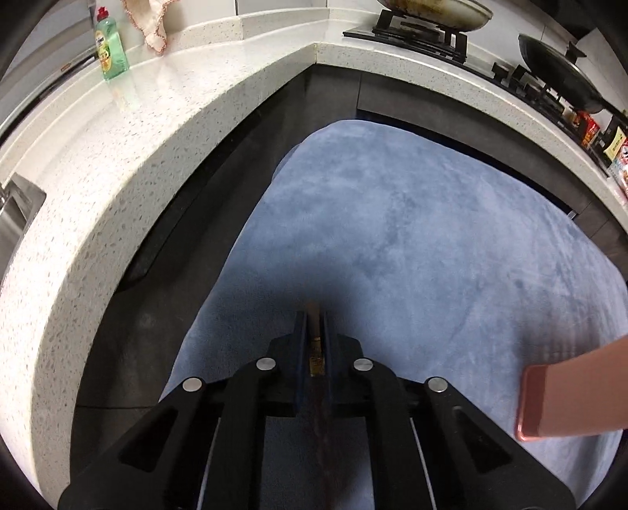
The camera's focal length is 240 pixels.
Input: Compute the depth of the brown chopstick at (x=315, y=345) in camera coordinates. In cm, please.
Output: Approx. 11.5 cm
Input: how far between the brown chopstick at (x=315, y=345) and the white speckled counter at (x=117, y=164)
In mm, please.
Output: Approx. 164 mm
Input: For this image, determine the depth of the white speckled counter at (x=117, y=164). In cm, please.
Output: Approx. 10.9 cm
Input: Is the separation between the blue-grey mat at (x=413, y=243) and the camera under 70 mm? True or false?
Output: False
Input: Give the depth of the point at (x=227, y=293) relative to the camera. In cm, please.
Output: Approx. 13.2 cm
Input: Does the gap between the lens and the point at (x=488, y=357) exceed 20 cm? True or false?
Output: False
